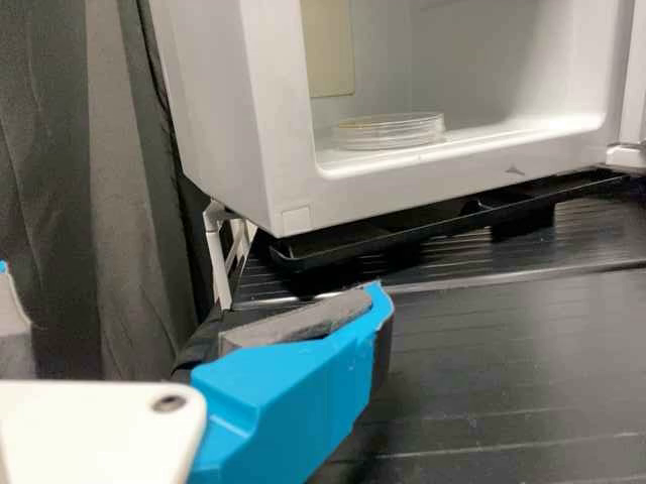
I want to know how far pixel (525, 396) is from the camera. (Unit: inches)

6.9 in

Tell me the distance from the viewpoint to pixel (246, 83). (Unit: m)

0.253 m

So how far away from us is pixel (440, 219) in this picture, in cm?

33.1 cm

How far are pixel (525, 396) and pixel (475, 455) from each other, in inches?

1.5 in

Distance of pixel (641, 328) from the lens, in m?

0.210 m

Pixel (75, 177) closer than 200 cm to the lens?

Yes

